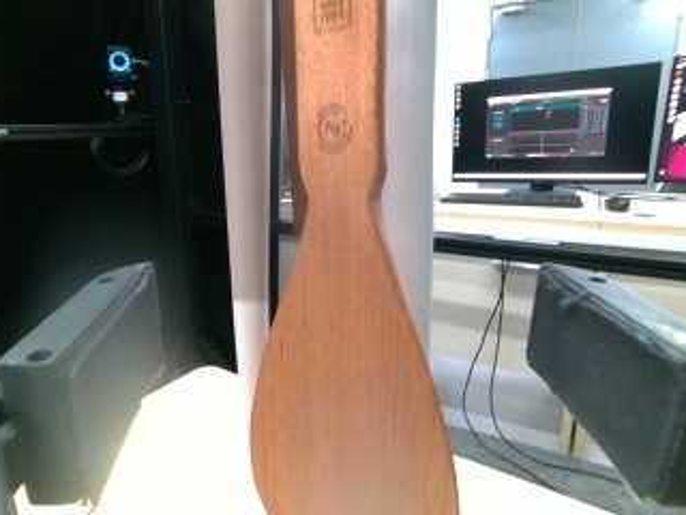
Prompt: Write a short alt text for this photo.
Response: Wooden utensil between two gripper jaws

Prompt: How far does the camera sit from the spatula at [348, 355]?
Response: In camera coordinates, the spatula at [348, 355] has a depth of 5.2 inches.

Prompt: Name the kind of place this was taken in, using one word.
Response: Lab

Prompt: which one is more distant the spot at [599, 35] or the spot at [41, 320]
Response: Depth comparison of the spot at [599, 35] and the spot at [41, 320]: the farther is the spot at [599, 35].

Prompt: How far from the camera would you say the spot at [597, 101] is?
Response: Seen from the camera, the spot at [597, 101] lies at a depth of 58.5 inches.

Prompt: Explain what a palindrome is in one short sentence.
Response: A palindrome is a word or phrase that reads the same forwards and backwards.

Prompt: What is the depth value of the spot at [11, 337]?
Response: From where the picture was taken, the spot at [11, 337] is about 45.0 inches away.

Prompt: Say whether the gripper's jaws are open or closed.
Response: Open

